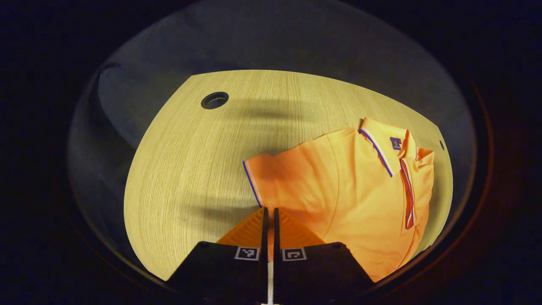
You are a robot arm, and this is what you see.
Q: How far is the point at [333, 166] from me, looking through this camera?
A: 16.8 cm.
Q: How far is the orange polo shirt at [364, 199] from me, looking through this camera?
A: 14.4 cm.
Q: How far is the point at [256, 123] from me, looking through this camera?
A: 19.8 cm.
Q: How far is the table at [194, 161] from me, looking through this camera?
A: 17.1 cm.
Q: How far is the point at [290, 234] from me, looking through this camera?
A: 9.6 cm.
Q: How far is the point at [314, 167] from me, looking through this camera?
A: 16.7 cm.
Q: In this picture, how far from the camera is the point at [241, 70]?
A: 27.7 cm.
